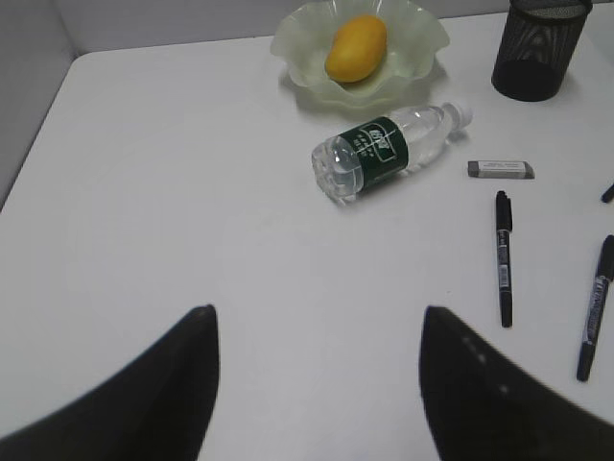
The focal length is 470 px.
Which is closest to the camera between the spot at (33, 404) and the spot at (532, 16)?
I'd say the spot at (33, 404).
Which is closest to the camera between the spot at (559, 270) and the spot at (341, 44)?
I'd say the spot at (559, 270).
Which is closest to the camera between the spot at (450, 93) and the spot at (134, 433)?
I'd say the spot at (134, 433).
